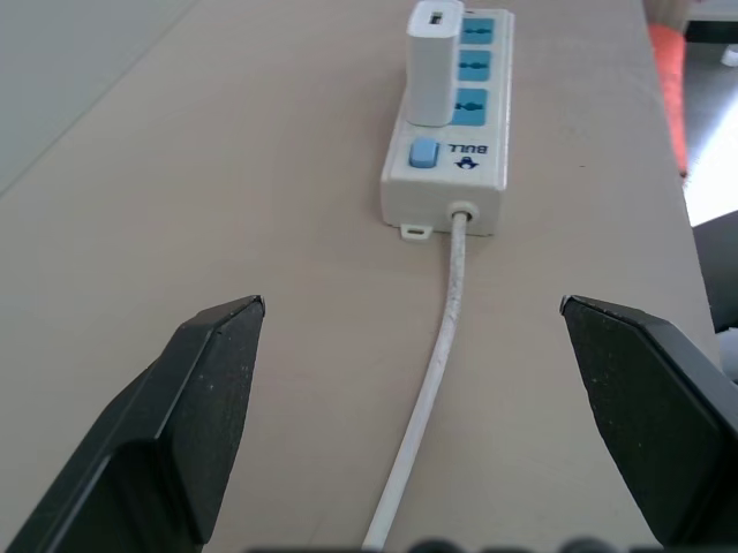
Q: dist the point at (488, 335) to the charger located at (434, 61) in millimeters?
A: 122
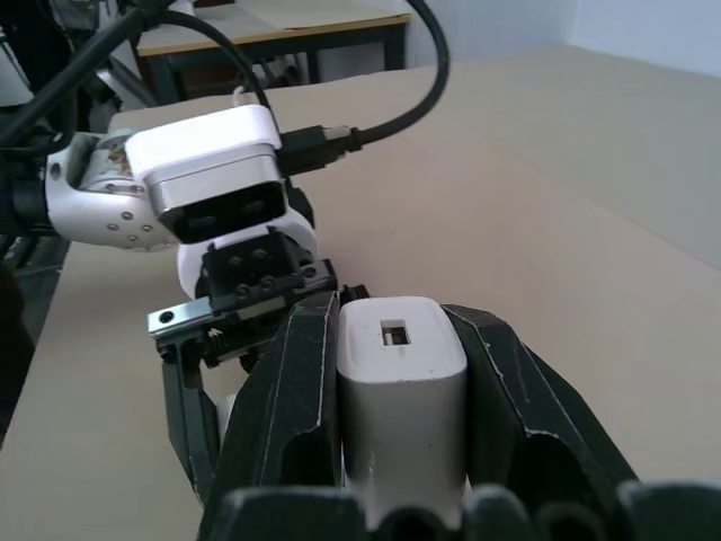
Q: dist the point at (343, 436) to the white charger located at (402, 377) in millimeters?
A: 16
